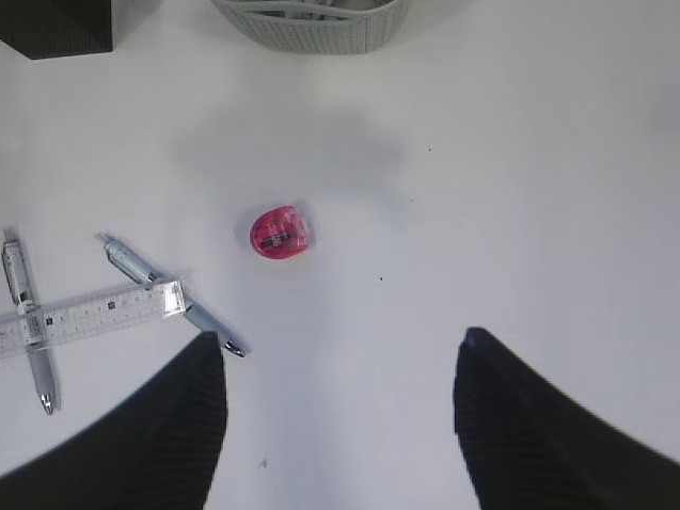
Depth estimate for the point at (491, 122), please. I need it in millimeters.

401

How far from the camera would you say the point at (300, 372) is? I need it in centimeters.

40.3

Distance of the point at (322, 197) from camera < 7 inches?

no

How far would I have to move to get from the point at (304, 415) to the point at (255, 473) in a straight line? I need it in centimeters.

5.6

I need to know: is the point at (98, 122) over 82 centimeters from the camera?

no

